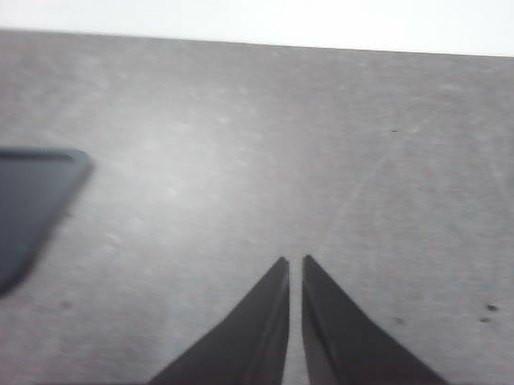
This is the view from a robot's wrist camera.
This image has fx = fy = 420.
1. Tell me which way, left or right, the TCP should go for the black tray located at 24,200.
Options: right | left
left
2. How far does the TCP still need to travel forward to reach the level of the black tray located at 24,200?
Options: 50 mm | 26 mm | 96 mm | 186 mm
186 mm
